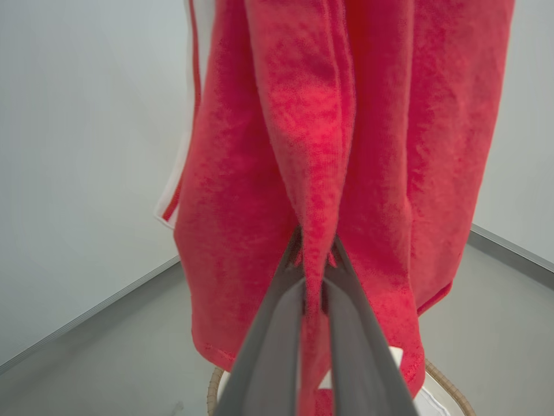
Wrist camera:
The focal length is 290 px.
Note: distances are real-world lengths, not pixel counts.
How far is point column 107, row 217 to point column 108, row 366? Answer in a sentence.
My estimate is 27.4 cm.
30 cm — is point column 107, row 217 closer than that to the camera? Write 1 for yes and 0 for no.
0
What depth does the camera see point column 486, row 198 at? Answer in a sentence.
It's roughly 52.1 cm from the lens.
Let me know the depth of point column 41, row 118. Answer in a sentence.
It's about 36.7 cm away.
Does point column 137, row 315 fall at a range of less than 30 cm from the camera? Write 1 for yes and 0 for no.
0
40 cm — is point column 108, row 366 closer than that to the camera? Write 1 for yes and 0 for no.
0
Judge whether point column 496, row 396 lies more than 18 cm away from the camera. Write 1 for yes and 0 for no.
1
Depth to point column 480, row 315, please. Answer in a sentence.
It's roughly 51.5 cm from the lens.
